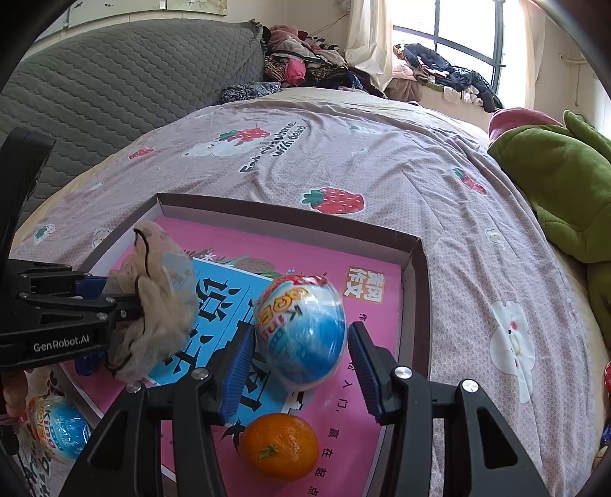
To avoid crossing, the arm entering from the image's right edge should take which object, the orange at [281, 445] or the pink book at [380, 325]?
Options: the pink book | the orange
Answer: the pink book
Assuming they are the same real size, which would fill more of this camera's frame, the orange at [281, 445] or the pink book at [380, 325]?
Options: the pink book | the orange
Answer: the orange
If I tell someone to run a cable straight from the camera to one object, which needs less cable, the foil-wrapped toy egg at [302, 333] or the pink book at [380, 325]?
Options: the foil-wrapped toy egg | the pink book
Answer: the foil-wrapped toy egg
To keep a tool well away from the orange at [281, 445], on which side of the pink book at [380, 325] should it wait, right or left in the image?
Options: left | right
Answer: right
